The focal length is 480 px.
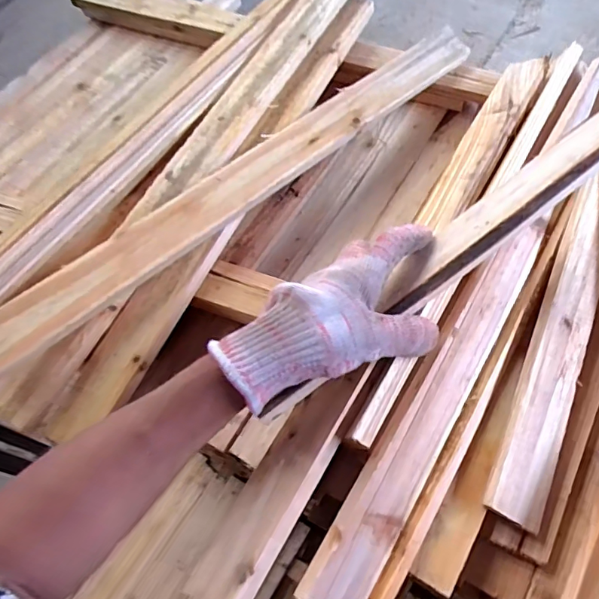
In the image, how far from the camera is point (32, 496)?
308 mm

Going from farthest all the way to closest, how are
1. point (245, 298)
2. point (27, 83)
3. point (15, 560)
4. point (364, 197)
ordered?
point (27, 83) > point (364, 197) > point (245, 298) > point (15, 560)

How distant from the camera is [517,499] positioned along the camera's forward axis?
0.320 meters

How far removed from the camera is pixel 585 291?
371mm

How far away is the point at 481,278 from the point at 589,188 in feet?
0.482

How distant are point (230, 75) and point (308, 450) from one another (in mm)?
397

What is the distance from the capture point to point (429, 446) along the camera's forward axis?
333mm

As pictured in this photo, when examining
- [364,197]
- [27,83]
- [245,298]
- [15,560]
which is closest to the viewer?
[15,560]

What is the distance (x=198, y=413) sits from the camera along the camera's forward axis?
308mm

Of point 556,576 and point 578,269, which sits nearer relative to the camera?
point 556,576

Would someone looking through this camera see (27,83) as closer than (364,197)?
No

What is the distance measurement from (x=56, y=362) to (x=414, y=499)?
291 millimetres

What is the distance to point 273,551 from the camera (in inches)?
12.08

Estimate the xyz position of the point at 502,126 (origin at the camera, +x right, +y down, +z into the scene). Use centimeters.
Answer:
(19.5, -16.4, 43.3)

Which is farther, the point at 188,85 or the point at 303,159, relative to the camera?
the point at 188,85

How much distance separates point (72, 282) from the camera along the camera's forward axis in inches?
16.19

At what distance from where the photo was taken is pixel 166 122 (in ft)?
1.675

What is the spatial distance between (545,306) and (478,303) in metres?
0.060

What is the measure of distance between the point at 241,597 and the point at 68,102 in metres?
0.608

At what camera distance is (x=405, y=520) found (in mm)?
319

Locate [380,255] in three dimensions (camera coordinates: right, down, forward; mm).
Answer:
(59, -31, 332)

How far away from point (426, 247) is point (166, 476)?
9.51 inches

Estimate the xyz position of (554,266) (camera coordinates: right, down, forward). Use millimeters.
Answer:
(219, -28, 382)
